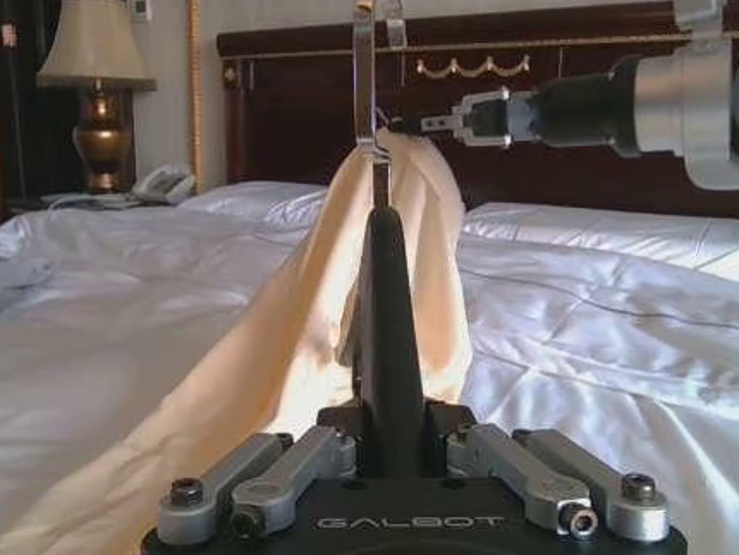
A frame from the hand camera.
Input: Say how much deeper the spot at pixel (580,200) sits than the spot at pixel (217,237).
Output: approx. 40 cm
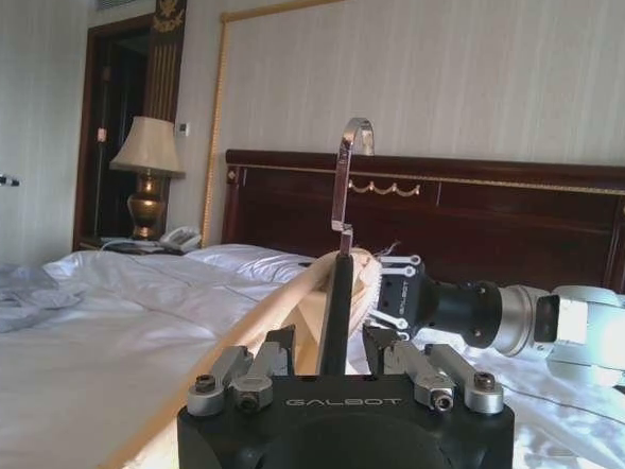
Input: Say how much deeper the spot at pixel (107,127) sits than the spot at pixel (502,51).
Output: approx. 174 cm
